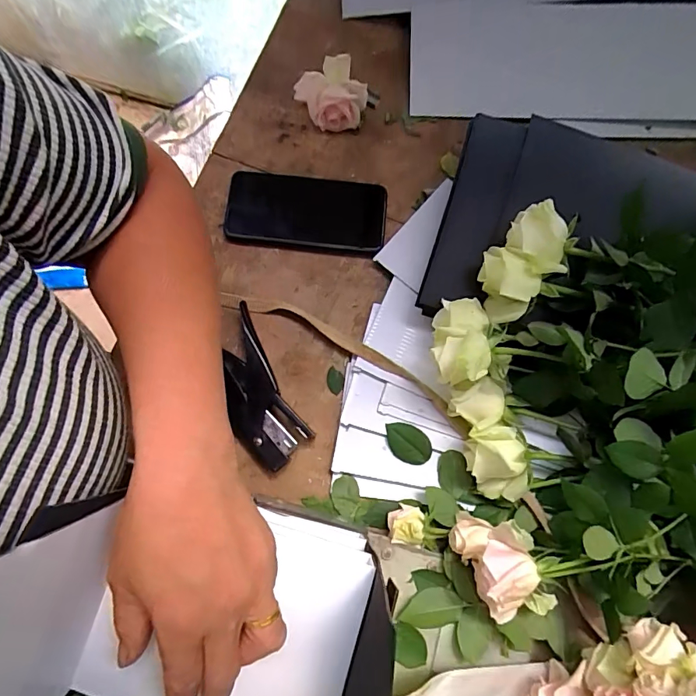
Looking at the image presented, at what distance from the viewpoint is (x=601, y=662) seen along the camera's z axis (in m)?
0.33

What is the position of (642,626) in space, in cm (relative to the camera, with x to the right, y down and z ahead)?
(20.4, 19.3, 31.3)

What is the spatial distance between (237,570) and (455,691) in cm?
21.5

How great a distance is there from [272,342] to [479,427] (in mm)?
207

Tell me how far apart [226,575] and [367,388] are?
0.22 meters

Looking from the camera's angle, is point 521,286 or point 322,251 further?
point 322,251

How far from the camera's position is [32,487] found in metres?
0.21

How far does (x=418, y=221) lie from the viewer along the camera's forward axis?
49.7 cm

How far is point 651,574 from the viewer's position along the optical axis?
349mm

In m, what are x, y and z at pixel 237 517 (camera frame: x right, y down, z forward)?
(-0.059, 0.091, 0.243)

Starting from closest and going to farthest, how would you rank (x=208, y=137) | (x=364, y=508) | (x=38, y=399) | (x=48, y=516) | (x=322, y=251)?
(x=48, y=516), (x=38, y=399), (x=364, y=508), (x=322, y=251), (x=208, y=137)

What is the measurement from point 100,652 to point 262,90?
0.54 meters

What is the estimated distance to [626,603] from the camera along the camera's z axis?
0.33 metres

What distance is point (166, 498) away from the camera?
0.746 feet

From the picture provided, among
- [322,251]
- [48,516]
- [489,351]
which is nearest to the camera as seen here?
[48,516]

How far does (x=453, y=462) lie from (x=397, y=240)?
25.1 centimetres

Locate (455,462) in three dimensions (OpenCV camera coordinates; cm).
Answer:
(9.7, 10.4, 40.8)

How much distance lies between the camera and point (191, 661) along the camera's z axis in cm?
22.5

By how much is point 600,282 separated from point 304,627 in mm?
337

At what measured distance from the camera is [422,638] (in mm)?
367

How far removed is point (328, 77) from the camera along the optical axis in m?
0.48

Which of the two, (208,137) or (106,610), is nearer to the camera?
(106,610)

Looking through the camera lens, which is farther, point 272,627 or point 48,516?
point 272,627
